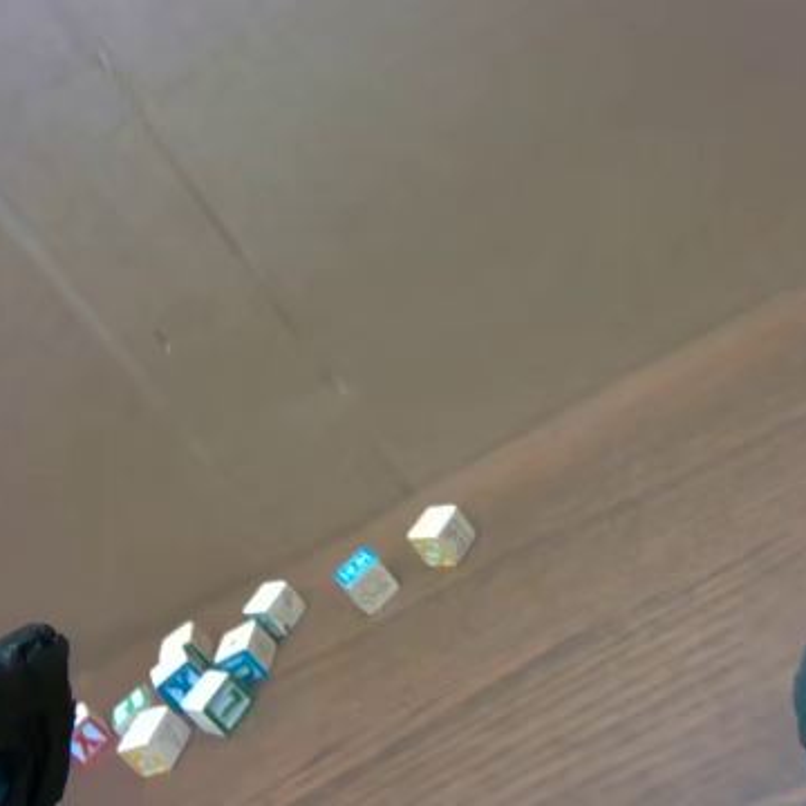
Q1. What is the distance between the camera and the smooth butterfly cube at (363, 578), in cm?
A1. 51 cm

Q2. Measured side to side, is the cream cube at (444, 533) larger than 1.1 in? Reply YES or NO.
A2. YES

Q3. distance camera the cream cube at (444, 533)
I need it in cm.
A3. 50 cm

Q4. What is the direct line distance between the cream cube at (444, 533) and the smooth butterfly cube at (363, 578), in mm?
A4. 66 mm

